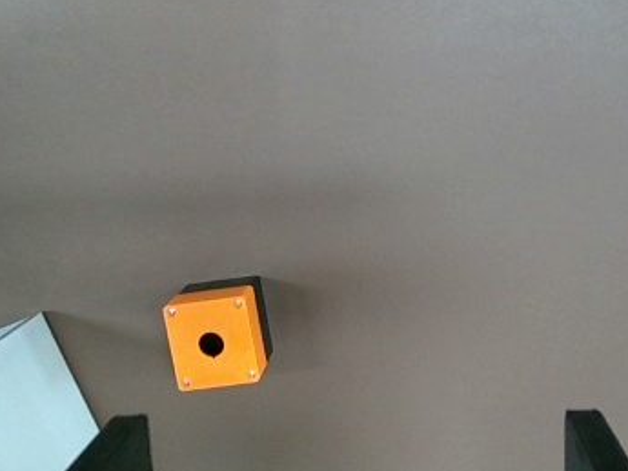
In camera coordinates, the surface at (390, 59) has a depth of 61 cm.
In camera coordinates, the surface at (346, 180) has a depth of 64 cm.
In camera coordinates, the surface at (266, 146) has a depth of 64 cm.
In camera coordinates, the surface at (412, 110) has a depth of 62 cm.
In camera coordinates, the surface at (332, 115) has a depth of 63 cm.
